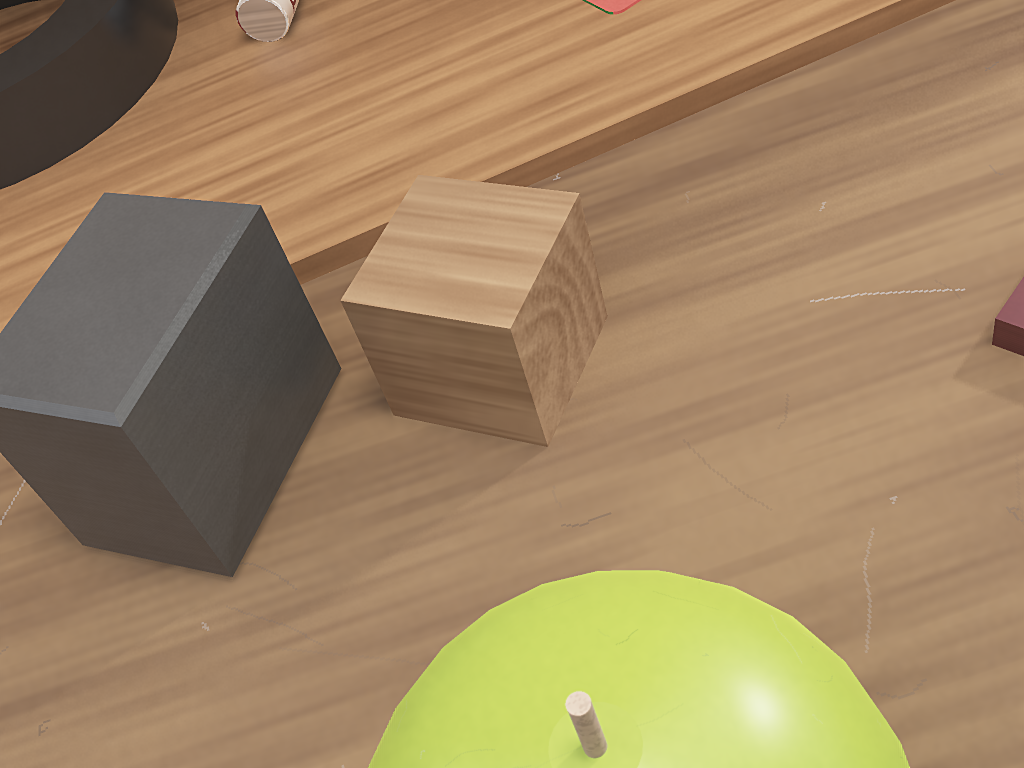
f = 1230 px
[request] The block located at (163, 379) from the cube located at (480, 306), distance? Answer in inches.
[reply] 2.1
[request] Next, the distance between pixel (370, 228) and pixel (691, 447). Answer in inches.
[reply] 3.6
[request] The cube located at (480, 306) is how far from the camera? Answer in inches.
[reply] 8.3
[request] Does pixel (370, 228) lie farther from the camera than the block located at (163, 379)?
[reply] Yep.
